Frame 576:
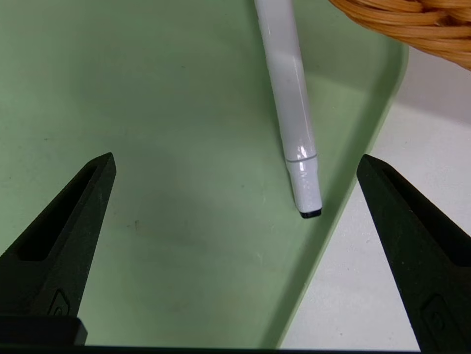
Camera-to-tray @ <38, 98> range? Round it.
About 6 inches.
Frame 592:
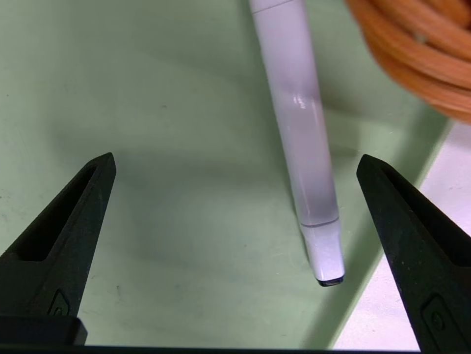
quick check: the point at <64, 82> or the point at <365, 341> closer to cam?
The point at <64, 82>.
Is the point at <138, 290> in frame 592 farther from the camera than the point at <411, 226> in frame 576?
Yes.
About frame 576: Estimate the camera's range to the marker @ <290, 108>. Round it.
About 6 inches.
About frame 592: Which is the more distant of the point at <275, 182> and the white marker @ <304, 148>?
The point at <275, 182>.
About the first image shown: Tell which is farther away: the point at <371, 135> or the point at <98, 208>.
The point at <371, 135>.
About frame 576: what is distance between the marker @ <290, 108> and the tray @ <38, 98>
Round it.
About 5 inches.
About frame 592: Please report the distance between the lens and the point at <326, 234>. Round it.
About 5 inches.
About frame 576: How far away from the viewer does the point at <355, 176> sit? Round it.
About 7 inches.
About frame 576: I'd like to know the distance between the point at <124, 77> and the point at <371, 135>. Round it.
About 5 inches.
